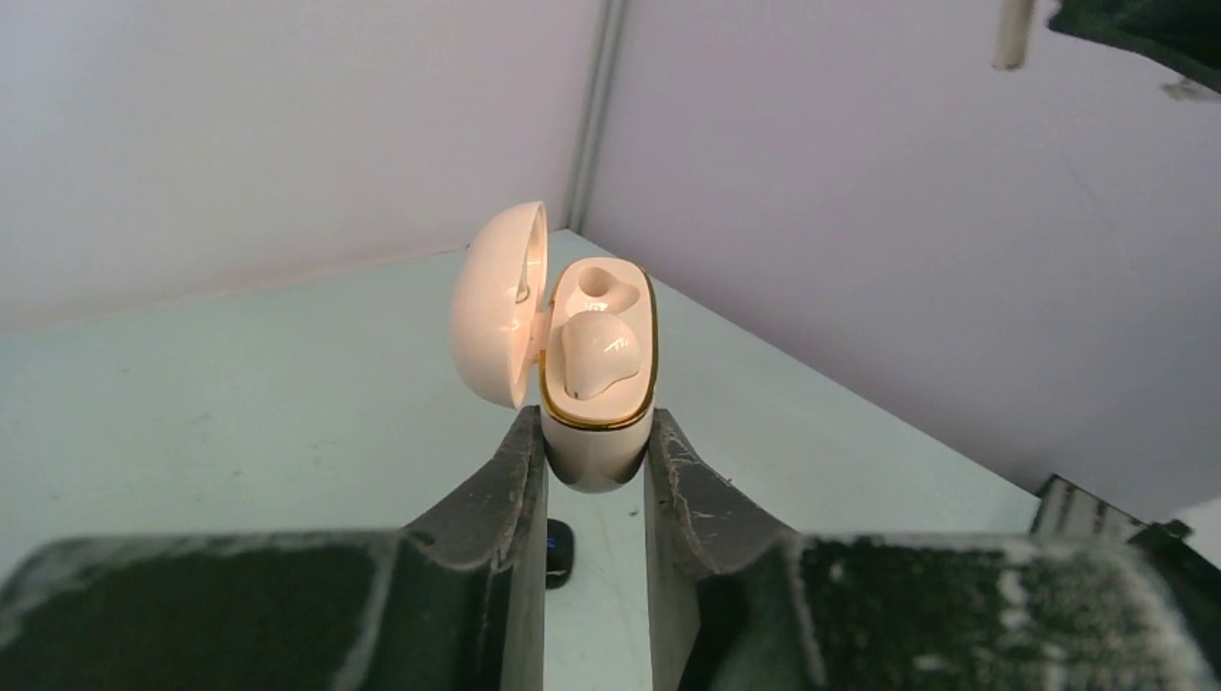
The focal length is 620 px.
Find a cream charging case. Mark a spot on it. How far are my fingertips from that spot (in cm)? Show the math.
Where the fingertips would meet: at (604, 420), depth ~ 14.9 cm
Cream charging case: at (586, 337), depth ~ 11.3 cm
Forward = object depth - fingertip depth = 11.3 - 14.9 = -3.6 cm
Right of the fingertips ~ -0.3 cm
Down from the fingertips ~ -1.9 cm
Total distance = sqrt(forward**2 + right**2 + down**2) = sqrt((-3.6)**2 + (-0.3)**2 + (-1.9)**2) = 4.1 cm
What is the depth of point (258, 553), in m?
0.03
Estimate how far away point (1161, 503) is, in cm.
61.8
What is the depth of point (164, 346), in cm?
54.0
